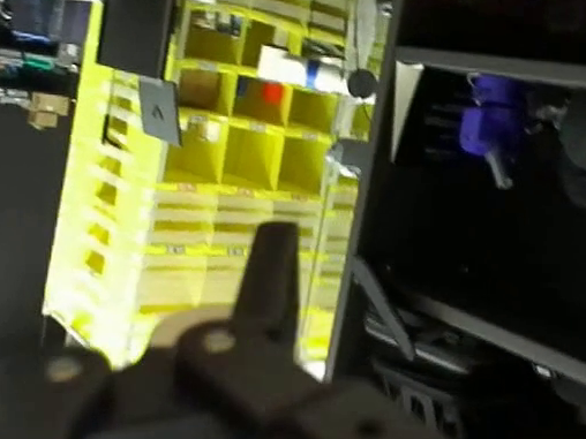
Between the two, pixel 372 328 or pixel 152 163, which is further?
pixel 152 163

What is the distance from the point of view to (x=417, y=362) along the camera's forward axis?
137.4cm

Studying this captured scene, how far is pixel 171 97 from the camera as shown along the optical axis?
10.767ft

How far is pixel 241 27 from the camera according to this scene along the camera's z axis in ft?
11.628

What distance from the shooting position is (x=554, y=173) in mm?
1387

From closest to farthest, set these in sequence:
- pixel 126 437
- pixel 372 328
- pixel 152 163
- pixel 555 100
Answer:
pixel 126 437 < pixel 555 100 < pixel 372 328 < pixel 152 163

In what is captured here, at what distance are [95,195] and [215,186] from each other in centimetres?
71.1

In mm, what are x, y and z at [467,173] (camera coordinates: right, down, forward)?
(307, -81, 1463)

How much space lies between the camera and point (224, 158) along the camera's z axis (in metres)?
3.594

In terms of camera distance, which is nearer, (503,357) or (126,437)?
(126,437)

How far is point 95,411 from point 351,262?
4.379 ft

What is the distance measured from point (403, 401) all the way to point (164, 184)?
2.214m

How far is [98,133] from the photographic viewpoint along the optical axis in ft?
12.976

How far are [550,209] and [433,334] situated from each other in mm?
300

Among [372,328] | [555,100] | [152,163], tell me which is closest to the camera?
[555,100]

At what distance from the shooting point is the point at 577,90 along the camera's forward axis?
1179 mm

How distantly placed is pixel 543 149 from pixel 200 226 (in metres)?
2.321

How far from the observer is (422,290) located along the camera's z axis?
4.431 feet

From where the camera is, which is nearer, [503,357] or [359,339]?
[503,357]

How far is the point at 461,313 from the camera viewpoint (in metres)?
1.266

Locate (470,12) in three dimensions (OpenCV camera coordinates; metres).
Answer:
(0.282, -0.331, 1.311)

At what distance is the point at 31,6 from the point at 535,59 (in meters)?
4.202

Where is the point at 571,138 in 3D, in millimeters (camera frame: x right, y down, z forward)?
(404, -117, 1191)
